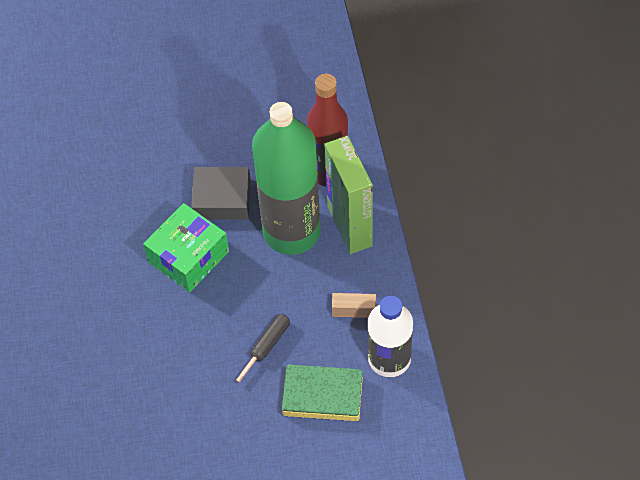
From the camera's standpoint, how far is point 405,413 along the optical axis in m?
2.105

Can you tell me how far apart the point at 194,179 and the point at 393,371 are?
0.435 metres

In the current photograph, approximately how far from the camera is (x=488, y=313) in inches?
117.27

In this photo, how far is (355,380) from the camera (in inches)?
82.95

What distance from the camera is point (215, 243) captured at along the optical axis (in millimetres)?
2189

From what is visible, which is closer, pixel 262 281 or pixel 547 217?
pixel 262 281

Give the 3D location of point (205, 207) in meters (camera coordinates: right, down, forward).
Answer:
(-0.173, -0.049, 2.246)

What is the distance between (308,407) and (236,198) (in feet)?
1.172

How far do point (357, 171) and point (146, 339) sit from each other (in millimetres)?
397

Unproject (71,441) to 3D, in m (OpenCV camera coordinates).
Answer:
(-0.350, 0.284, 2.099)

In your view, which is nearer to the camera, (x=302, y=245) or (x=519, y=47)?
(x=302, y=245)

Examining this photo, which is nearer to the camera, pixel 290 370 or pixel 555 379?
pixel 290 370

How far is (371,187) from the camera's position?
6.887ft

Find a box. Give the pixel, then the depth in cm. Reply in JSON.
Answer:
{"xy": [221, 192], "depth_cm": 225.8}

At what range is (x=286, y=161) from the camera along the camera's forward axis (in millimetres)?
2033

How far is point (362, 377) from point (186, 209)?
36.6cm

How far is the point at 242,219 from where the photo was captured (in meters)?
2.273

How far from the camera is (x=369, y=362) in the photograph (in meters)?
2.141
